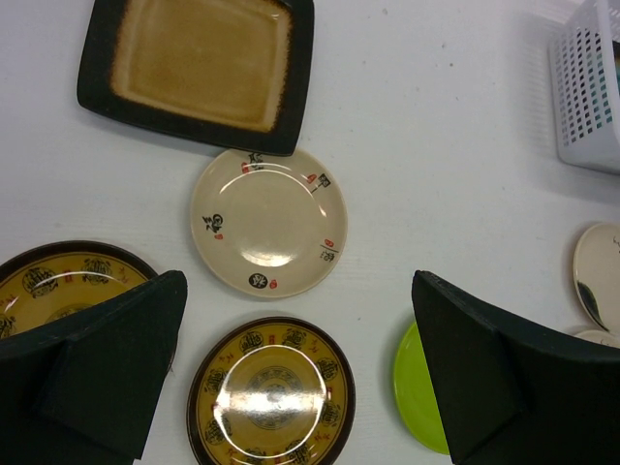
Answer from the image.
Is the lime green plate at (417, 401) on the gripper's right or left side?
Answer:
right
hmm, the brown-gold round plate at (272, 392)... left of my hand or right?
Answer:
left
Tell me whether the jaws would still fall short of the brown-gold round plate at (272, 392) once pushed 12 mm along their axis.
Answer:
yes
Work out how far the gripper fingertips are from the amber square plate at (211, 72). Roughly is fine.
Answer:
about 297 mm
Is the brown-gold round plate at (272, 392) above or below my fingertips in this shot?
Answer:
below
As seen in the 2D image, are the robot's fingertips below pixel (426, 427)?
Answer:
no
